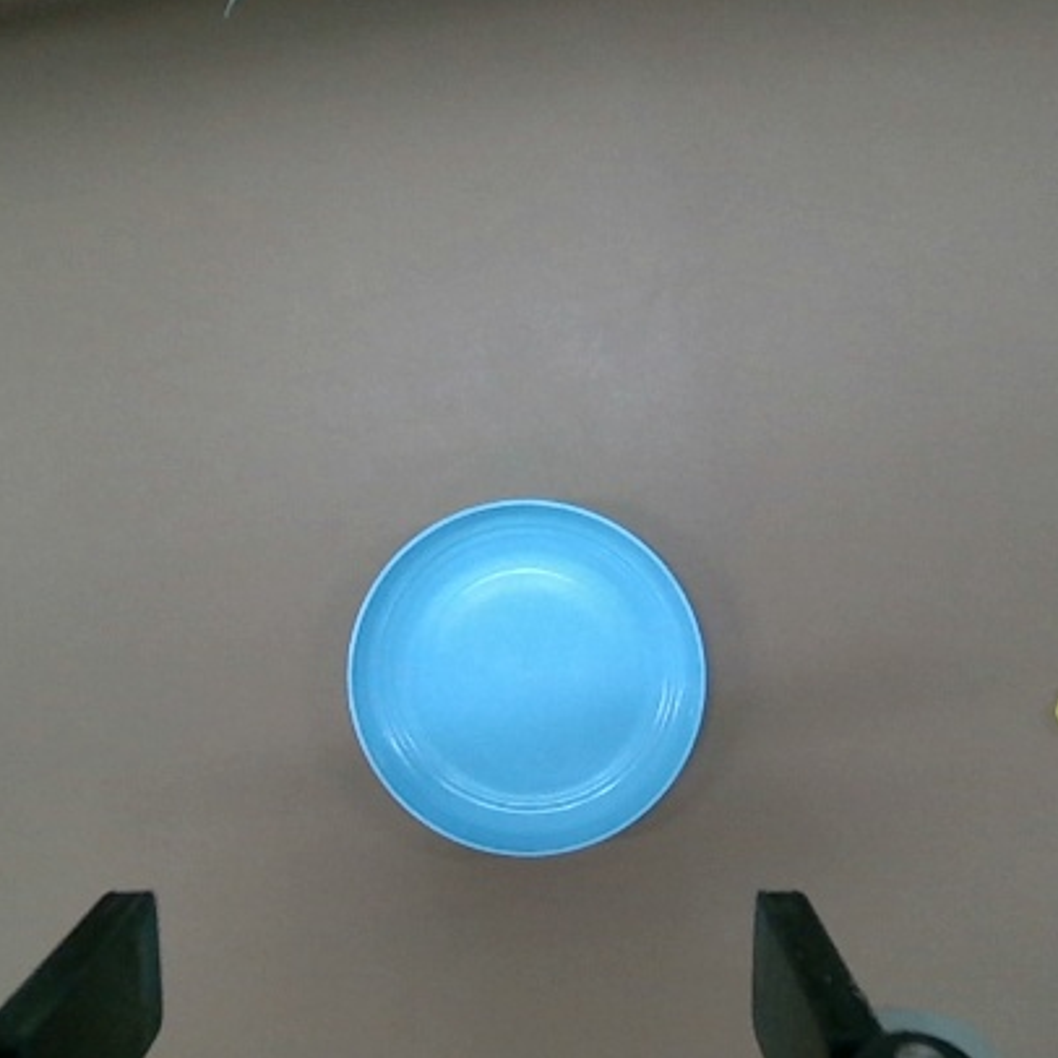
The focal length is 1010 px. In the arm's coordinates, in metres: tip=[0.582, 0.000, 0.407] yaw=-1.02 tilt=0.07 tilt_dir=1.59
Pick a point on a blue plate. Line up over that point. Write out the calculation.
Blue plate: pixel (525, 655)
Where the gripper would land: (554, 603)
Offset right in the image ≈ -0.017 m
Offset up in the image ≈ -0.029 m
Image right, in the arm's axes = (cos(yaw), sin(yaw)) = (cos(-1.02), sin(-1.02)) = (0.523, -0.852)
Image up, in the arm's axes = (-sin(yaw), cos(yaw)) = (0.852, 0.523)
Move = offset right · image right + offset up · image up = -0.017 · (0.523, -0.852) + (-0.029) · (0.852, 0.523) = (-0.034, -0.001) m
New position = tip + move = (0.582, 0.000) + (-0.034, -0.001) = (0.548, -0.001) m
Distance to move = √((-0.034)² + (-0.001)²) = 0.034 m
Lined up before the move (within 0.02 m)? 0.034 ≥ 0.02, so no
